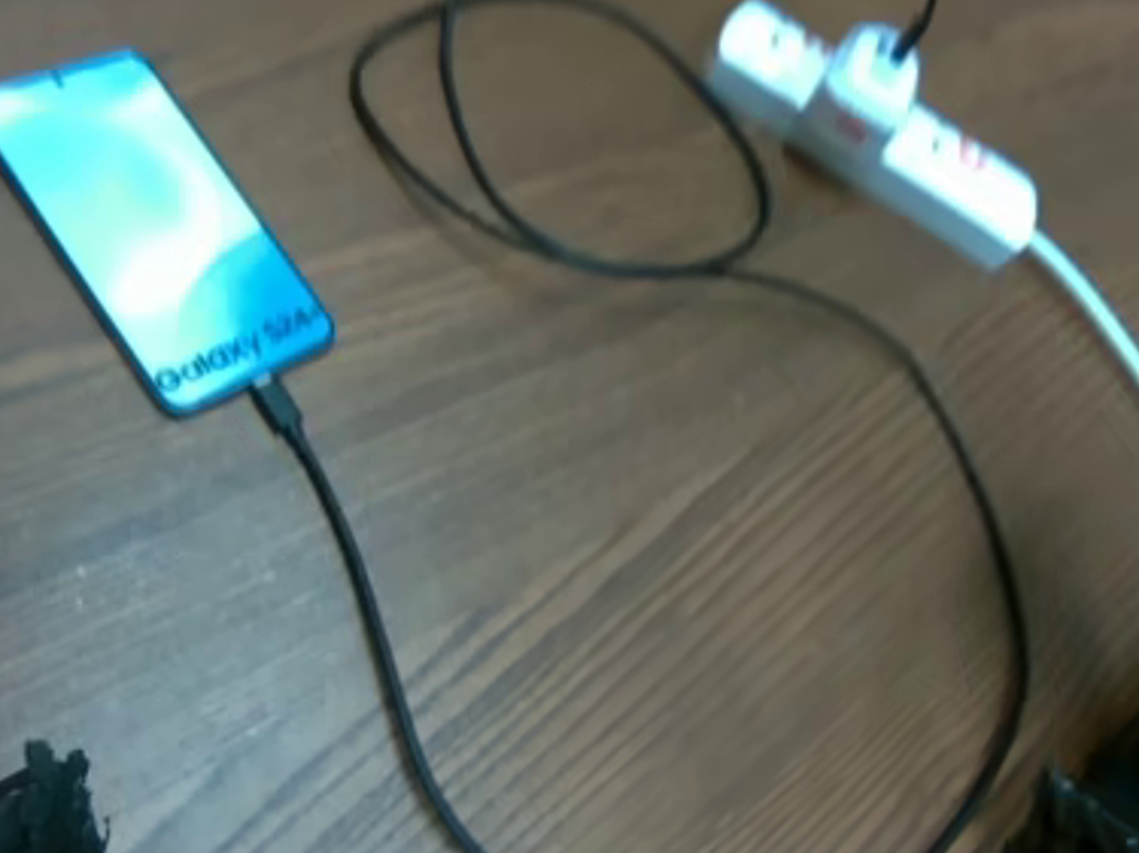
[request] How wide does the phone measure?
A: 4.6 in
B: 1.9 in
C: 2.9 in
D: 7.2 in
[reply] C
